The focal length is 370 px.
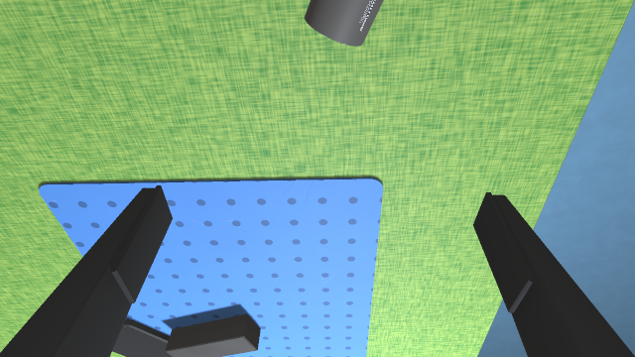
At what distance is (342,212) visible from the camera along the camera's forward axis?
29.3 centimetres

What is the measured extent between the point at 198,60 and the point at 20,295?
344 mm

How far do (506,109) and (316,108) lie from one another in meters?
0.12

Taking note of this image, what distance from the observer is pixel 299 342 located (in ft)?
1.41

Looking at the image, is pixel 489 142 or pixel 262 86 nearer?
pixel 262 86

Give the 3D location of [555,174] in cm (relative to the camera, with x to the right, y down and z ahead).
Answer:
(17.3, -0.3, 26.8)

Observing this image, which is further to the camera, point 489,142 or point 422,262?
point 422,262

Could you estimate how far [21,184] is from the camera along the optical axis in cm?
28.3

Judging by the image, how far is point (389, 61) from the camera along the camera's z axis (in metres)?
0.22

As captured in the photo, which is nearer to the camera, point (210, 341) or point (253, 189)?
point (253, 189)

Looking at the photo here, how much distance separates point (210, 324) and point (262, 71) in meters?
0.29

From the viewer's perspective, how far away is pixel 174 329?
0.41 m

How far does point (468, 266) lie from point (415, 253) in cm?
5.5

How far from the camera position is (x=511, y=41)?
0.21 metres

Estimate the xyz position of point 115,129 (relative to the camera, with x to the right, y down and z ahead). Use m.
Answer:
(-0.137, -0.033, 0.250)

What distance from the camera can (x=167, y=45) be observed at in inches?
8.36

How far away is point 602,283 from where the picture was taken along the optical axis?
1.79 meters
